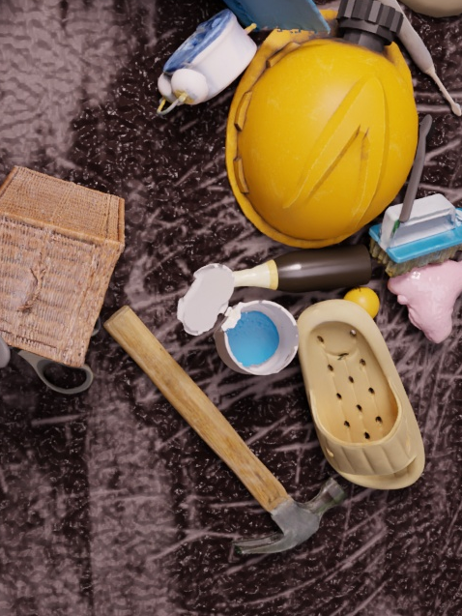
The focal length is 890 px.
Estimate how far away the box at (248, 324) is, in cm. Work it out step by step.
Edges: (177, 318), (294, 318)
True size parallel to the image plane ≈ 11.7 cm
Apparent size = 294 - 177 = 117 px
Distance from the camera = focal length * true size / apparent size = 890 * 11.7 / 117 = 89.0 cm
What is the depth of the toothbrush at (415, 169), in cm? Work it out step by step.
Edges: (427, 114), (404, 223)
True size parallel to the image plane ≈ 11.7 cm
Apparent size = sqrt((427 - 404)^2 + (223 - 114)^2) = 111 px
Distance from the camera = focal length * true size / apparent size = 890 * 11.7 / 111 = 93.8 cm
